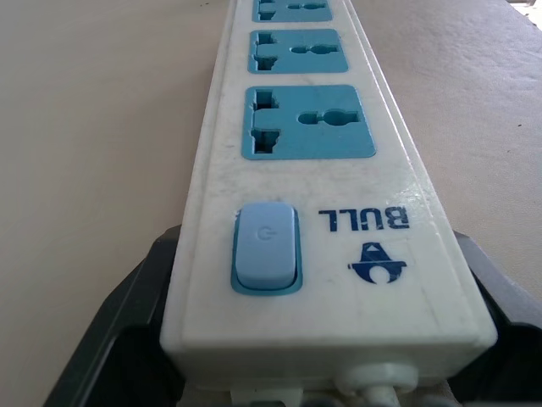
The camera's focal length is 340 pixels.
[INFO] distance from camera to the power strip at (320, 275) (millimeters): 60
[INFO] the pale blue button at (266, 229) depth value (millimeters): 63
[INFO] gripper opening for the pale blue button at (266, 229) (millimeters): 11
